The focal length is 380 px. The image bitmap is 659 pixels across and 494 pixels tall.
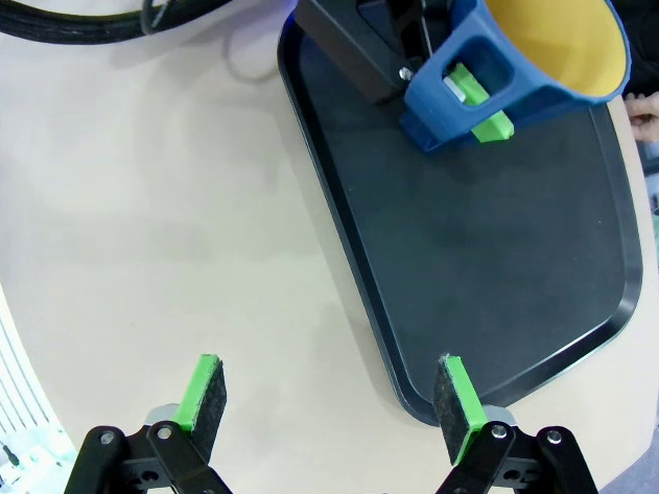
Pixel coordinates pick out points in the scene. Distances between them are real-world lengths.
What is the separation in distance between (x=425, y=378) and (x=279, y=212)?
162mm

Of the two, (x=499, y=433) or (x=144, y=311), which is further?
(x=144, y=311)

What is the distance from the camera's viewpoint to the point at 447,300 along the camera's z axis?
26.3 centimetres

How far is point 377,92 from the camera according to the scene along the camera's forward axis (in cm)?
13.7

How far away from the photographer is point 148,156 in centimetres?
24.0

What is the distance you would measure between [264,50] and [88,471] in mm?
262

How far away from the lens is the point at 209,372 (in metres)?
0.12

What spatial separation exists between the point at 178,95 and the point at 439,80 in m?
0.19

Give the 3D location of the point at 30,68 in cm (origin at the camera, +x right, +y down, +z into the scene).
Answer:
(-25.5, -15.5, 22.1)

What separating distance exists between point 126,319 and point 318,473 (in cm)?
19.3

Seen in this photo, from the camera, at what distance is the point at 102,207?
0.784 feet

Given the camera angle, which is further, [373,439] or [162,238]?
[373,439]

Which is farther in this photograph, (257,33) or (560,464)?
(257,33)

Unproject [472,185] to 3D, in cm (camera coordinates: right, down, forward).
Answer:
(10.4, -4.5, 25.9)

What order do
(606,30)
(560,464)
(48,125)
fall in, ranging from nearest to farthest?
1. (560,464)
2. (606,30)
3. (48,125)

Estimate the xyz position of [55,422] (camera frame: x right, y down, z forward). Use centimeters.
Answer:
(-37.8, 23.8, 37.9)

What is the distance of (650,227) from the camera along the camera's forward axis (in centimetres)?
28.4

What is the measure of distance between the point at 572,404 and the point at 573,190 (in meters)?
0.20

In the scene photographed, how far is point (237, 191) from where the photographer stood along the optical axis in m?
0.25

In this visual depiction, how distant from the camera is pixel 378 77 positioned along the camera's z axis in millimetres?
132

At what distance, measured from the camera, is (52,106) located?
0.746 ft

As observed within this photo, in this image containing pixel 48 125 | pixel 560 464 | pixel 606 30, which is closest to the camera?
pixel 560 464

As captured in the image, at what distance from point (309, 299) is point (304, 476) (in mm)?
152
